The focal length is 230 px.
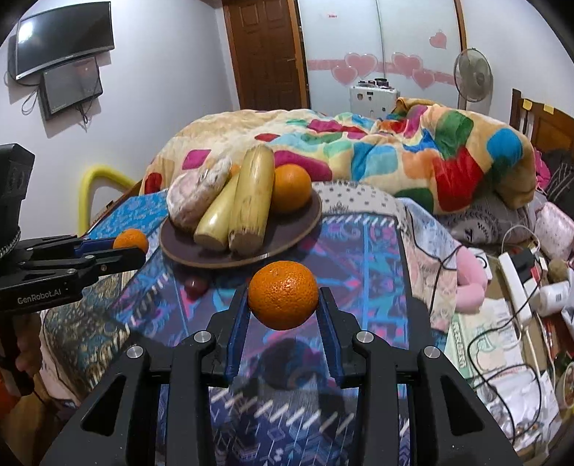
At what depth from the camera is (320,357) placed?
13.7cm

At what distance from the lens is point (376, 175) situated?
0.482m

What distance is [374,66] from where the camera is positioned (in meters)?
1.457

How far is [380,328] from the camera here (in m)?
0.146

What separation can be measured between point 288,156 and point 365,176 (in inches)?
7.19

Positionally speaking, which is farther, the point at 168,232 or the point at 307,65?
the point at 307,65

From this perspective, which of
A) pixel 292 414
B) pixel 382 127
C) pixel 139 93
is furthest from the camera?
pixel 139 93

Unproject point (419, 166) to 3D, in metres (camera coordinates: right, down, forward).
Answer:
(0.311, -0.158, 0.453)

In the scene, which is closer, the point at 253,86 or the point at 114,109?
the point at 114,109

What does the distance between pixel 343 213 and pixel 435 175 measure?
34.2 cm

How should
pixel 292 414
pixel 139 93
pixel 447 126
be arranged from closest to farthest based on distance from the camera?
pixel 292 414
pixel 447 126
pixel 139 93

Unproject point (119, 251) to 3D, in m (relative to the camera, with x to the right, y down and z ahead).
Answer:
(-0.122, 0.012, 0.134)

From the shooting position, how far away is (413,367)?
0.061 m

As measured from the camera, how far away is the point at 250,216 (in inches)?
7.70

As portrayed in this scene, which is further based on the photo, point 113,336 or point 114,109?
point 114,109

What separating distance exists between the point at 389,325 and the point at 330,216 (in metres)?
0.151

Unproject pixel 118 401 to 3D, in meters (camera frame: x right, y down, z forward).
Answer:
(-0.054, 0.054, 0.042)

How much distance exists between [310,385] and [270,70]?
2852mm

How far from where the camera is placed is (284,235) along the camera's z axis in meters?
0.230

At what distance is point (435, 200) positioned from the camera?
43.3cm

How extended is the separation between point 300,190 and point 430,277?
0.955ft

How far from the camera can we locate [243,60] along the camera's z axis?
2.124 metres
